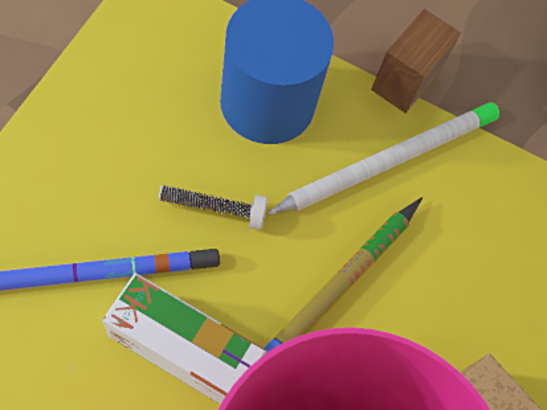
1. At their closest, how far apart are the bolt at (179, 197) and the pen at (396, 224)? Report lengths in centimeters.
4cm
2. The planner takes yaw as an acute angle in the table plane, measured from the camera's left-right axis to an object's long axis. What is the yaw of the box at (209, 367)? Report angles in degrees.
30 degrees
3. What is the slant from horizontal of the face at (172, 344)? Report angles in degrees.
0 degrees
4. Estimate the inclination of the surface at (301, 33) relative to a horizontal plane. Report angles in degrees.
0 degrees
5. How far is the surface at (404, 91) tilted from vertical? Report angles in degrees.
0 degrees
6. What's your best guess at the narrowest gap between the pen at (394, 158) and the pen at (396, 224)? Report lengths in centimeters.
2cm
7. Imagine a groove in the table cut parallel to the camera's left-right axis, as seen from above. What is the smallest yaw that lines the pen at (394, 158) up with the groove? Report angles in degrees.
29 degrees
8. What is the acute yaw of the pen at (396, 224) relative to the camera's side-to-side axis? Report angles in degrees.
48 degrees
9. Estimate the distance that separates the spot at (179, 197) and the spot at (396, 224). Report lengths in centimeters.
10cm
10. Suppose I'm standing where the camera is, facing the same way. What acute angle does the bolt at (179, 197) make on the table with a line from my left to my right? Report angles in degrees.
10 degrees
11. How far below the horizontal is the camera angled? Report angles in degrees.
64 degrees
